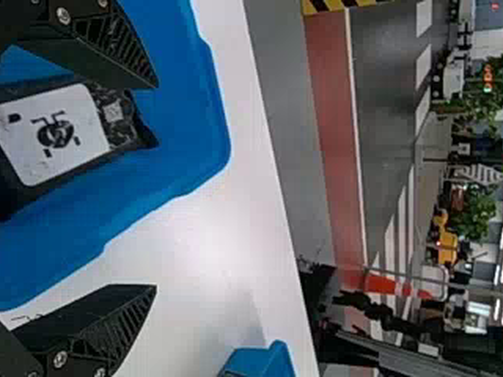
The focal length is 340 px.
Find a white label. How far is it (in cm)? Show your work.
Location: (51, 135)
Edge pixels: (38, 96), (63, 172)
Size in pixels = √((63 - 38)² + (172 - 96)²) = 80 px
Actual size ≈ 5.5 cm
Distance from the camera = focal length · actual size / size in pixels = 340 · 5.5 / 80 = 23.4 cm
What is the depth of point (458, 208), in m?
10.720
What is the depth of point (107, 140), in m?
0.274
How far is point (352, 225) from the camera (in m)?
3.600
